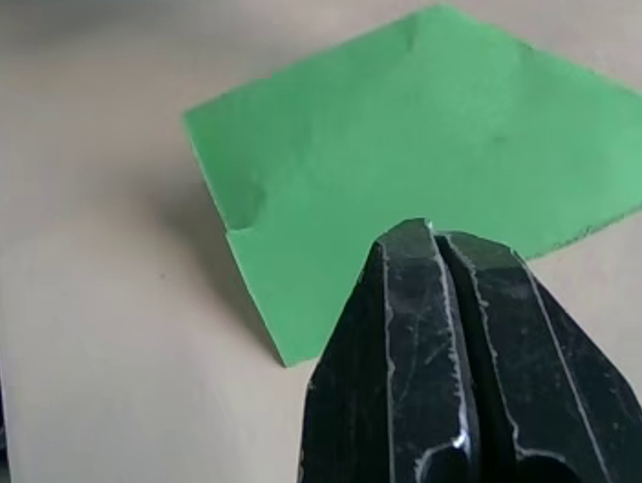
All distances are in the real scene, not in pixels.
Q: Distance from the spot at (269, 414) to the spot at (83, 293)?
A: 6.9 centimetres
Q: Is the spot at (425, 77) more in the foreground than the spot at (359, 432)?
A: no
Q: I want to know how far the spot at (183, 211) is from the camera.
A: 22.3 centimetres
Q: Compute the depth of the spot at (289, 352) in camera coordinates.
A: 18.8 centimetres
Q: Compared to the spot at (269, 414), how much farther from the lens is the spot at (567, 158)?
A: 2.7 centimetres
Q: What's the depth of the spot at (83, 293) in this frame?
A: 21.2 centimetres
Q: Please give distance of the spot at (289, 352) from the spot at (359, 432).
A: 12.8 centimetres
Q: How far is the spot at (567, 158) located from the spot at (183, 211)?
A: 11.6 centimetres
